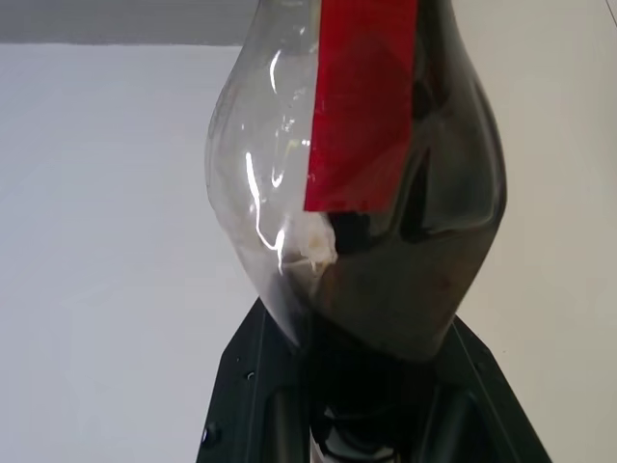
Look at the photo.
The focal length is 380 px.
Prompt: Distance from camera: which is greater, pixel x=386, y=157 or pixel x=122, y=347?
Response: pixel x=122, y=347

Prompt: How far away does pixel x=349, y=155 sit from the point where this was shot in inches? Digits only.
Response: 2.9

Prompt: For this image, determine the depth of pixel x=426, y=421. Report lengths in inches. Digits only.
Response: 2.6

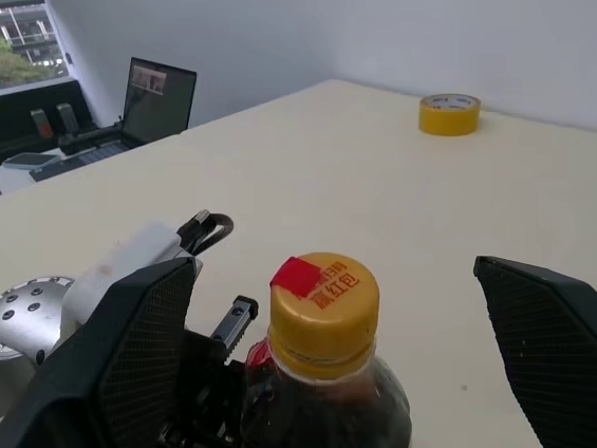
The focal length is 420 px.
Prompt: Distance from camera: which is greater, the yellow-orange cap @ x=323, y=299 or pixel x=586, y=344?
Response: yellow-orange cap @ x=323, y=299

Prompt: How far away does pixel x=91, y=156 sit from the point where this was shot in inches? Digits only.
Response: 36.1

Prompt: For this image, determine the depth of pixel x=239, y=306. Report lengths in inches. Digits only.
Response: 9.9

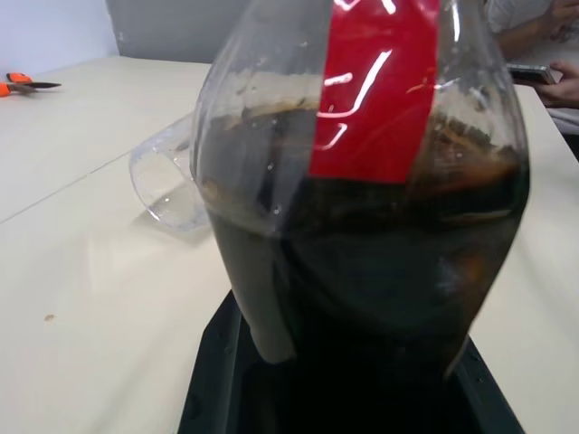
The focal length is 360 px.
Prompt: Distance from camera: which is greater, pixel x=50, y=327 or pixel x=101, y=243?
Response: pixel x=101, y=243

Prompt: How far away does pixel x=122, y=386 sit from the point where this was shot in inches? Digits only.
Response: 6.4

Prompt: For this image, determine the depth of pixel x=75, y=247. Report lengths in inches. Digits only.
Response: 9.8

